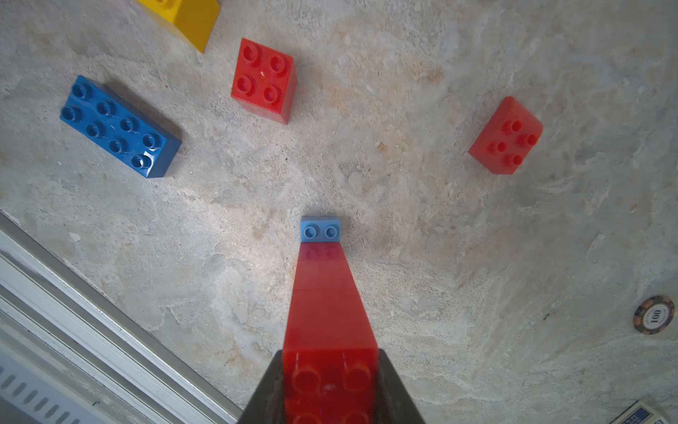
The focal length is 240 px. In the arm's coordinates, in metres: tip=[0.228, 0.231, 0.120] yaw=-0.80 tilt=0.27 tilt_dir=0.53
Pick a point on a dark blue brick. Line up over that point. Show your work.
Dark blue brick: pixel (111, 122)
Going straight down, the gripper lands at: (330, 358)
Offset right in the image ≈ -0.139 m
Offset up in the image ≈ 0.096 m
Image right, in the arm's axes = (cos(yaw), sin(yaw)) = (cos(-0.80), sin(-0.80)) = (0.697, -0.717)
Image up, in the arm's axes = (-sin(yaw), cos(yaw)) = (0.717, 0.697)
Move = offset right × image right + offset up × image up = -0.139 × (0.697, -0.717) + 0.096 × (0.717, 0.697) = (-0.028, 0.167) m
Goal = tip + move = (0.228, 0.231) + (-0.028, 0.167) = (0.200, 0.398) m
Length of the move = √((-0.028)² + 0.167²) = 0.169 m
Lined up to begin with (within 0.02 m)? 0.169 ≥ 0.02, so no
